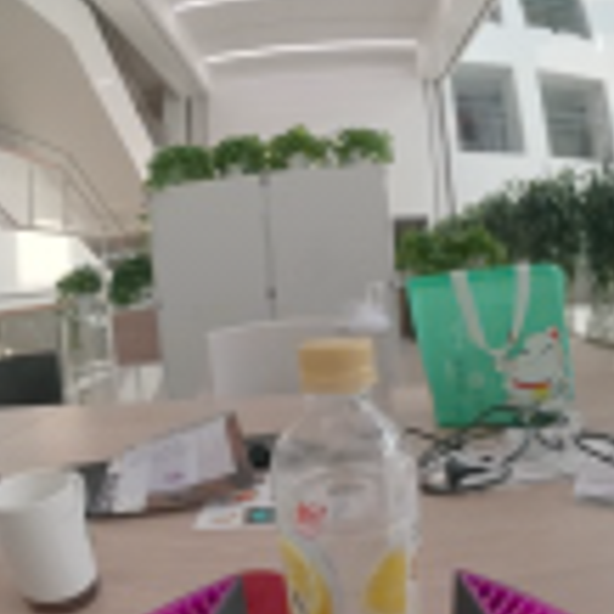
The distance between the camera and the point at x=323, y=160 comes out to 3.31 m.
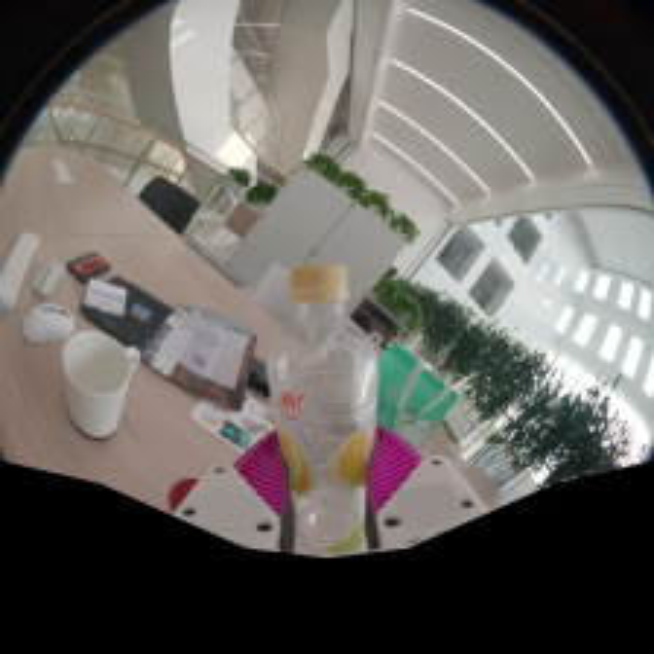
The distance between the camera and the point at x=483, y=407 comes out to 2.55 m.
